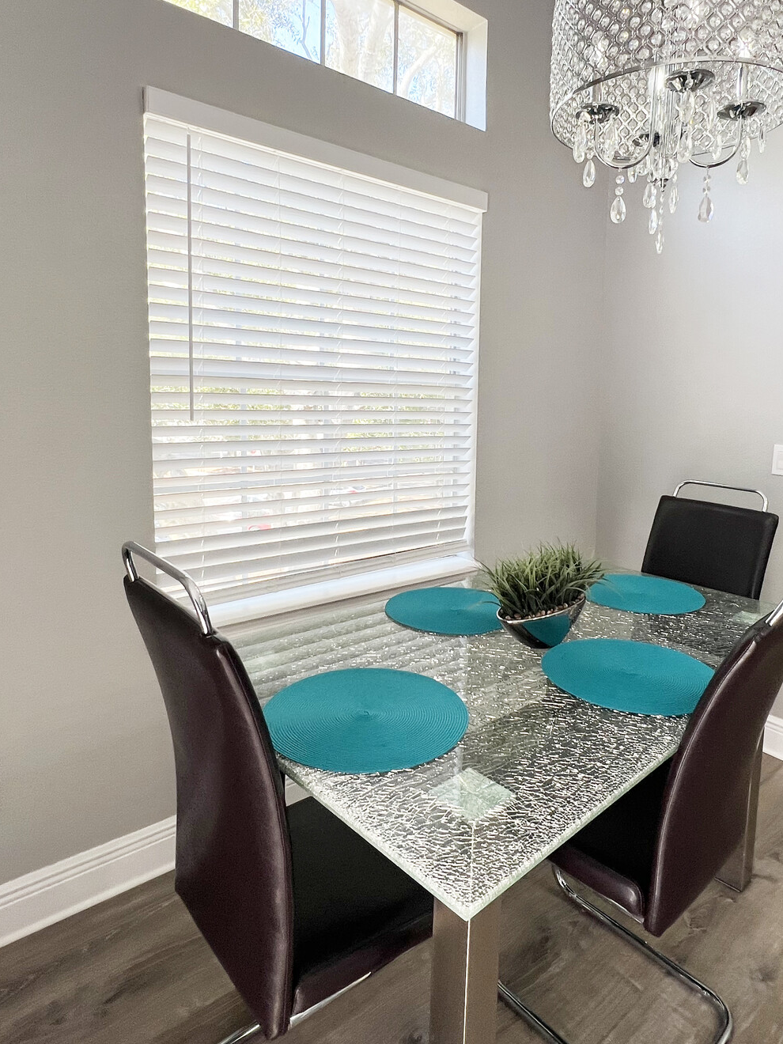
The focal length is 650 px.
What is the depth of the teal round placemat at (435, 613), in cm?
167.8
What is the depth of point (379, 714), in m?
1.135
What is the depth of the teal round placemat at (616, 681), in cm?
131.5
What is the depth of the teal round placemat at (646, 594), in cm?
182.4
